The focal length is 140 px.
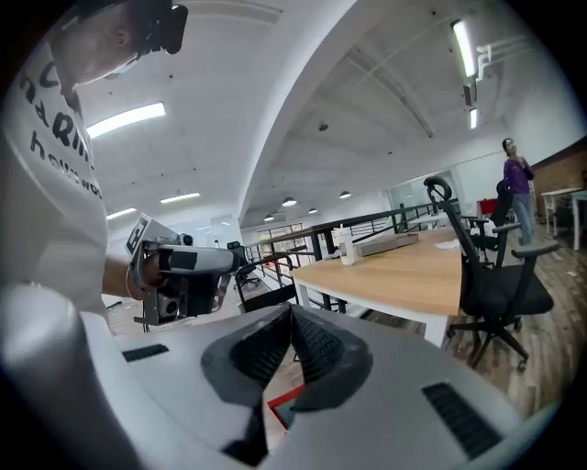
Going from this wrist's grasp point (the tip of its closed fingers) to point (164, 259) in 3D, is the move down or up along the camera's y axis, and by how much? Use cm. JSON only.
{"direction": "up", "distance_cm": 2.7}

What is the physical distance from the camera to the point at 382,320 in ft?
3.523

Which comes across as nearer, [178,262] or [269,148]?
[178,262]

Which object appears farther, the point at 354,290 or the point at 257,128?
the point at 257,128

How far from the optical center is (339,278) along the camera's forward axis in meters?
0.566

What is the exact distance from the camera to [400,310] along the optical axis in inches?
11.84

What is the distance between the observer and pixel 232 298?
2.620 m

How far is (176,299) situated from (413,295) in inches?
19.47

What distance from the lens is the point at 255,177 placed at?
2.351m

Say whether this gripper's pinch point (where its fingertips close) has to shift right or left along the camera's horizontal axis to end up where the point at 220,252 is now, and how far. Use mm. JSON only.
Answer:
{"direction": "left", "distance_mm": 73}

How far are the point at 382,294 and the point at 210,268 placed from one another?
42.2cm

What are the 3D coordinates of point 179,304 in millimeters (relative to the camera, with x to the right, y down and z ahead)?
(-157, 92, 150)

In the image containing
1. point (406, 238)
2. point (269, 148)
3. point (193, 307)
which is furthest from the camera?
point (269, 148)

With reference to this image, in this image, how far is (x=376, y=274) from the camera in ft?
1.614

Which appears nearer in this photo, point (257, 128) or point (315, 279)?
point (315, 279)

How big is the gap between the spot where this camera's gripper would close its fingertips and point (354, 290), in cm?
40.5

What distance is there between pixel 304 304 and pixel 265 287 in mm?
2284

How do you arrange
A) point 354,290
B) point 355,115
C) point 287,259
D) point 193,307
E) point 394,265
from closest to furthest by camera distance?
point 193,307
point 354,290
point 394,265
point 287,259
point 355,115

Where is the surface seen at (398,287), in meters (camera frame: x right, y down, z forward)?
(0.315, 0.148, 0.341)

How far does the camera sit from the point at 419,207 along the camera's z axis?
2468 mm

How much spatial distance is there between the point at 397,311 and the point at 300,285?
0.590m

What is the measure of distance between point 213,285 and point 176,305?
72 mm

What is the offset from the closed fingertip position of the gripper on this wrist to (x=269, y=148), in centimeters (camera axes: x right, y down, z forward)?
(-29.9, -122.5, 150.9)

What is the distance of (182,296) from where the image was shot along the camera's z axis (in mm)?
151

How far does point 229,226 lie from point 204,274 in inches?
220.68

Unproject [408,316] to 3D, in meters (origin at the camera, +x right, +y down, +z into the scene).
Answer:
(0.315, 0.213, 0.281)

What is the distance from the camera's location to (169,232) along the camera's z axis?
17.7 cm
